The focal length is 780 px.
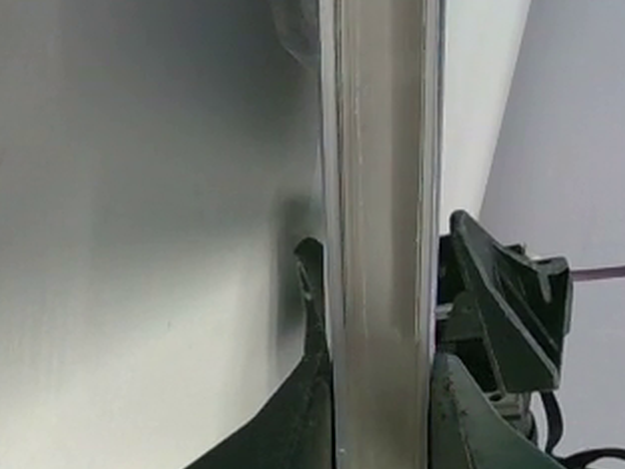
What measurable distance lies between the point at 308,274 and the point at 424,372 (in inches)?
7.67

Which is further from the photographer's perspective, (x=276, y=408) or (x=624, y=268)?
(x=624, y=268)

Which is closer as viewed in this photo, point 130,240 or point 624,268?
point 130,240

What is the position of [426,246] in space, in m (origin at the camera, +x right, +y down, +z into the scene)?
(0.017, 0.002, 0.113)

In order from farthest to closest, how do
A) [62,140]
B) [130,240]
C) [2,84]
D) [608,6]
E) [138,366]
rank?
[608,6], [138,366], [130,240], [62,140], [2,84]

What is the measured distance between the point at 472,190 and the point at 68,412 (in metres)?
0.550

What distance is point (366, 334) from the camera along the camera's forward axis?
4.66 inches

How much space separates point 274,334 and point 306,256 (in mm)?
45

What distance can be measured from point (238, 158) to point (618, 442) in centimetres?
68.7

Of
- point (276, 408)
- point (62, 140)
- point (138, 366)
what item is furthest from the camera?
point (138, 366)

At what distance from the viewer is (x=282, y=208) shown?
315 millimetres

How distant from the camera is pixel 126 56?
0.659ft

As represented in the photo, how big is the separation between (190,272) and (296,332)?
11.9 cm

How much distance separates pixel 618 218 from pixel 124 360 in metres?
0.647

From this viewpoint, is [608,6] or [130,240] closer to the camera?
[130,240]

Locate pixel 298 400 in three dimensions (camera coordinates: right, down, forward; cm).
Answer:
(-0.2, 2.5, 11.5)

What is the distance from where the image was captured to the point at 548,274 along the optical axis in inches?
14.01

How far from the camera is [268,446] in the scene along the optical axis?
9.6 cm

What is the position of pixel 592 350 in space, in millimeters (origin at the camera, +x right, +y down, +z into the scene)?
(296, 123, 799)

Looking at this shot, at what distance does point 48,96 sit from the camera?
0.179m

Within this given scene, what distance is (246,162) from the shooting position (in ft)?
0.903

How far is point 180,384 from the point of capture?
27.3 cm

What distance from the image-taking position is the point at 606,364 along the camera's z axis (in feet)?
2.611
